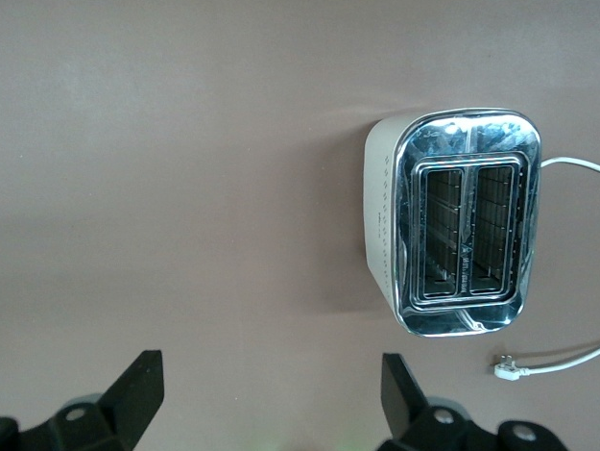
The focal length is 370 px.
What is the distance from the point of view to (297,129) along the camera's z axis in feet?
1.73

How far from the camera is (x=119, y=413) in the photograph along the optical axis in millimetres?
115

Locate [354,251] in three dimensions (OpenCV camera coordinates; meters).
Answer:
(0.085, 0.040, 0.578)

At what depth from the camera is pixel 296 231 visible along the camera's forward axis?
1.857 feet

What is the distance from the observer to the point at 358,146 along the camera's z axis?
1.759 ft

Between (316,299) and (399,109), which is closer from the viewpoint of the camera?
(399,109)

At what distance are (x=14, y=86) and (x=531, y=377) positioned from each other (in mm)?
931

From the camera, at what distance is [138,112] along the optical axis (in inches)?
20.19

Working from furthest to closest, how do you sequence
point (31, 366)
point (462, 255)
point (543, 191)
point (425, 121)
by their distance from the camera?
1. point (31, 366)
2. point (543, 191)
3. point (462, 255)
4. point (425, 121)

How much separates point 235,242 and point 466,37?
0.44 meters

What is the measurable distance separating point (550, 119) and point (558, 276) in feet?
0.83

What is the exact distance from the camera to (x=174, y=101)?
1.677ft

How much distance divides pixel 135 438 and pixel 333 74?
484 mm

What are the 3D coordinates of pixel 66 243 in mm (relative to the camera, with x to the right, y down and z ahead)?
(-353, 28, 558)

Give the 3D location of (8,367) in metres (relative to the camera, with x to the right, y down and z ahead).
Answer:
(-0.484, 0.236, 0.611)

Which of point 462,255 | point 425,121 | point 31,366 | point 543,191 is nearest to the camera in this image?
point 425,121

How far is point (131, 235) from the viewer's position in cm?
55.8

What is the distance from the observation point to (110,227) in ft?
1.82

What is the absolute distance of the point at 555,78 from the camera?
520mm

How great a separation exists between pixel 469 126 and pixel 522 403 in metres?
0.57

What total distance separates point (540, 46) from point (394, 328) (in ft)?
1.53

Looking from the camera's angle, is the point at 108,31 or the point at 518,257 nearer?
the point at 518,257

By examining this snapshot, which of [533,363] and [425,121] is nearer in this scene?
[425,121]
